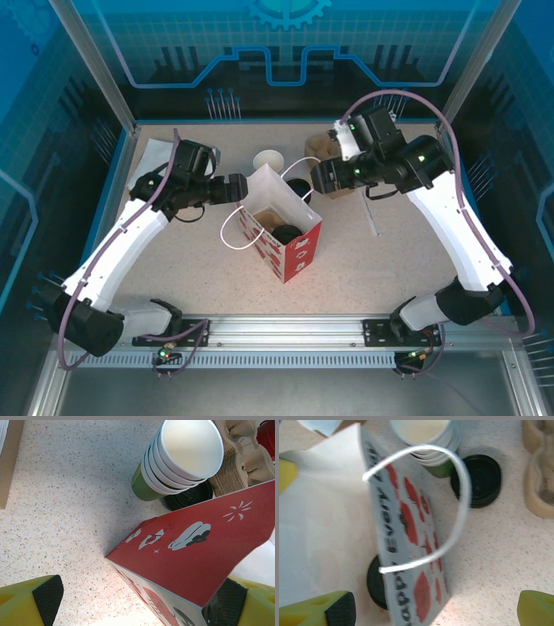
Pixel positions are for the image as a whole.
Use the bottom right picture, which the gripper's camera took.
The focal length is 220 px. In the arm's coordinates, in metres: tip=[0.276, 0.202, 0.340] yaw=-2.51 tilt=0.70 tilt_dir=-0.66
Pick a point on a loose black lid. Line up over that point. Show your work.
Loose black lid: at (476, 479)
Going straight down, the gripper lands at: (475, 574)
Offset right in the picture ≈ 0.014 m
Offset up in the picture ≈ 0.168 m
Picture right, in the arm's axes = (cos(yaw), sin(yaw)) = (cos(-2.51), sin(-2.51)) = (-0.807, -0.590)
Picture up, in the arm's axes = (-sin(yaw), cos(yaw)) = (0.590, -0.807)
Move = offset right * picture right + offset up * picture up = 0.014 * (-0.807, -0.590) + 0.168 * (0.590, -0.807) = (0.088, -0.144) m
Target = tip + move = (0.276, 0.202) + (0.088, -0.144) = (0.364, 0.058) m
Length of the move = sqrt(0.088^2 + (-0.144)^2) = 0.169 m
Lined up before moving (within 0.02 m)? 0.169 >= 0.02, so no
